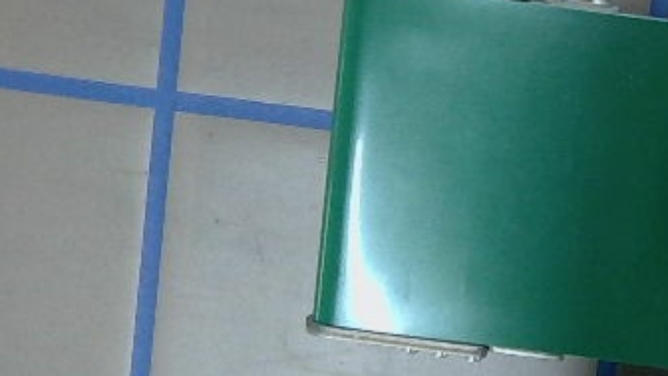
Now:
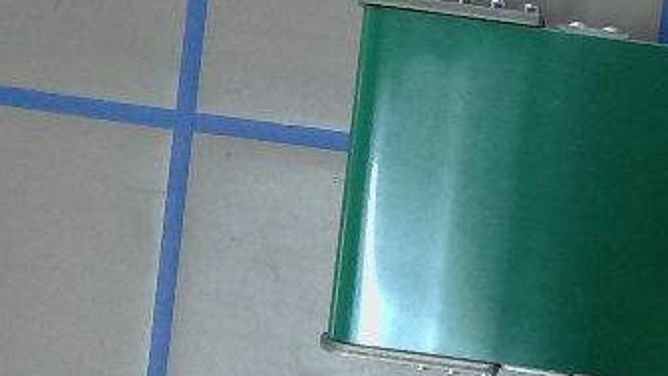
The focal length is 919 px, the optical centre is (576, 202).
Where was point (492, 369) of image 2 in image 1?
[481, 351]
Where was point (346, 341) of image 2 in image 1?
[332, 324]
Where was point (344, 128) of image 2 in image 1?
[328, 106]
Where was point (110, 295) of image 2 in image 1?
[92, 279]
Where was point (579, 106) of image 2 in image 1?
[568, 82]
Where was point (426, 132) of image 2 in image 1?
[411, 109]
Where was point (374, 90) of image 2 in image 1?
[357, 66]
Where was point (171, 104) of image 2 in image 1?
[152, 83]
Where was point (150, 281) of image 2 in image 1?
[132, 264]
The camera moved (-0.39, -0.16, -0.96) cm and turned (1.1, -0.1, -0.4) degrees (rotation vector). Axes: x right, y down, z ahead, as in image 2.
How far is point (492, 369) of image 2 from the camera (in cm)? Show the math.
Match in image 1: (481, 351)
Lens distortion: small
Without the rotation = (481, 351) rotated by (-1.1, 0.1, 0.4) degrees = (481, 368)
Parallax in x = 481 − 492 = -11 px
Pixels from centre = 481 − 576 = -95 px
Depth = (focal length × move right − pixels from centre × move ahead) ÷ parallax = (919 × (-0.39) − (-95) × (-0.96)) ÷ (-11) = (-358.41 − 91.2) ÷ (-11) = -449.61 ÷ (-11) = 40.9 cm
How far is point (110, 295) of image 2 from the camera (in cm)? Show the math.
Match in image 1: (92, 279)
Lens distortion: small
Without the rotation = (92, 279) rotated by (-1.1, 0.1, 0.4) degrees = (93, 293)
Parallax in x = 93 − 110 = -17 px
Pixels from centre = 93 − 576 = -483 px
Depth = (focal length × move right − pixels from centre × move ahead) ÷ parallax = (919 × (-0.39) − (-483) × (-0.96)) ÷ (-17) = (-358.41 − 463.68) ÷ (-17) = -822.09 ÷ (-17) = 48.4 cm
